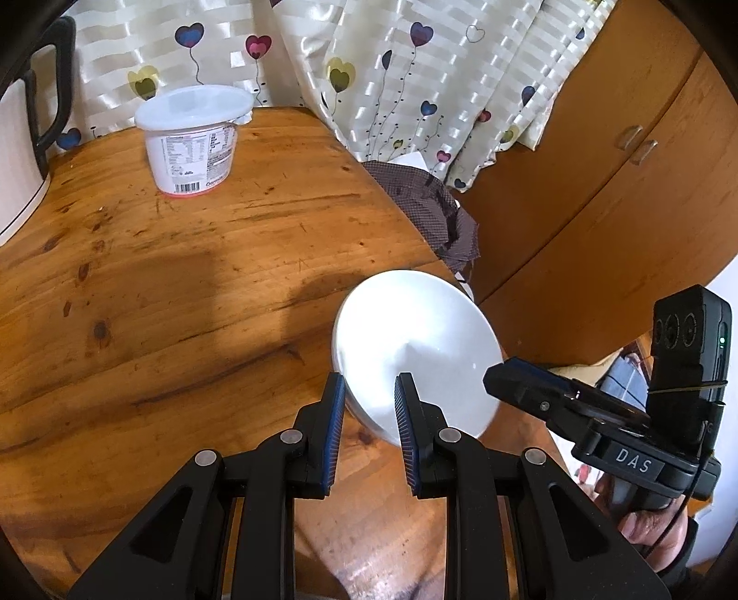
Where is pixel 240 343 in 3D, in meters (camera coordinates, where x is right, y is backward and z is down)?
(-0.087, -0.180, 0.023)

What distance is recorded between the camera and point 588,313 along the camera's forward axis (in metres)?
0.66

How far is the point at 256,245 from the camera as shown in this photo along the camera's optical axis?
224 mm

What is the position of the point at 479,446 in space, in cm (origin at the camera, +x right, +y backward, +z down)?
(3.3, -7.2, 4.0)

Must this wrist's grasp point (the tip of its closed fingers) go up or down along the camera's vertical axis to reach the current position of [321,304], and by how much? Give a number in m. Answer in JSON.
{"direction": "up", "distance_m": 0.038}

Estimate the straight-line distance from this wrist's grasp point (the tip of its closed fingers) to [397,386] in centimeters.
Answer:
2.4

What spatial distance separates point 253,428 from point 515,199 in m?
0.89

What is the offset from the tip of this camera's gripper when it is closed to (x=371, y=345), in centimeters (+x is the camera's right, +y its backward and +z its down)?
(0.3, -3.2, -1.4)

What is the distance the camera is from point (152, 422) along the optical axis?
129 mm

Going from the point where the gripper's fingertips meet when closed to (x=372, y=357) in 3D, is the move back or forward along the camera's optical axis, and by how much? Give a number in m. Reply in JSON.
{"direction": "forward", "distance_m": 0.030}

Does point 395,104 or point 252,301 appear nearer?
point 252,301

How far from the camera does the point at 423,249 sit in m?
0.30

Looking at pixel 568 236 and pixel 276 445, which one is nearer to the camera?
pixel 276 445

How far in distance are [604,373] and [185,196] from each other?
1.08 metres

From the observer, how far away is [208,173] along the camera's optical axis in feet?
0.70

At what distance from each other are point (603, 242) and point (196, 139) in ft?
2.91

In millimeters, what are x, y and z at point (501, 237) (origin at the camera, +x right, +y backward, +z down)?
(438, -831, -233)

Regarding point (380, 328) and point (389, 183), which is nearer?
point (380, 328)

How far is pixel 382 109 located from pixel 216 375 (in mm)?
678

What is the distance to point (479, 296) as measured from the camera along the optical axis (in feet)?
3.22

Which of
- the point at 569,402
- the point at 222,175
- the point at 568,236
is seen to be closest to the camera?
the point at 569,402

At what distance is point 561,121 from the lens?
20.53 inches

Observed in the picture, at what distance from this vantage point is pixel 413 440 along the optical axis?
0.257 ft

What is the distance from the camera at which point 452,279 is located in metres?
0.29

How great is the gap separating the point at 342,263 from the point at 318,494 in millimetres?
203

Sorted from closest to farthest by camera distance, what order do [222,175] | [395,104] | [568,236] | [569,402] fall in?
[569,402] < [222,175] < [395,104] < [568,236]

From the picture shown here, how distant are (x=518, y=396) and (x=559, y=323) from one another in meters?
0.82
